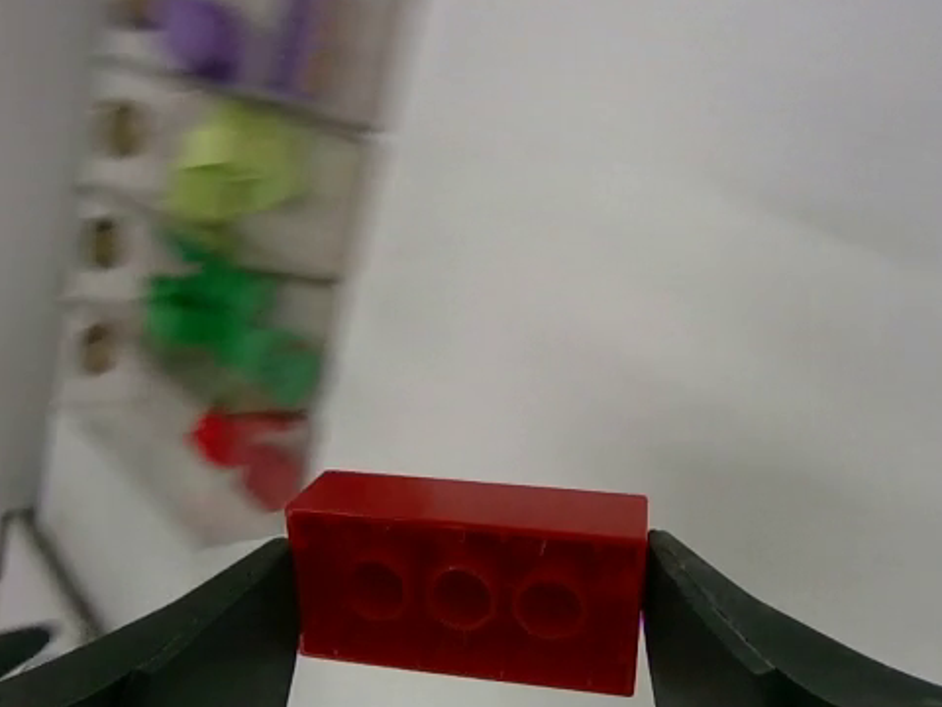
Input: What's the depth to the red lego brick near (428, 574), in inches? Leave out the unit.
Output: 5.2
Input: The red lego brick near (428, 574), length end to end, in inches? Leave out the unit.
Output: 2.3
Input: Does the red lego brick near (428, 574) stretch wider than 2.4 inches?
Output: Nope
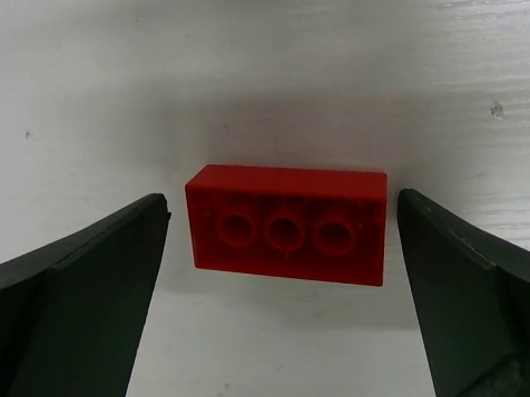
Input: What's the depth to the red lego brick near (293, 224), in inches? Leave out the unit.
Output: 5.6
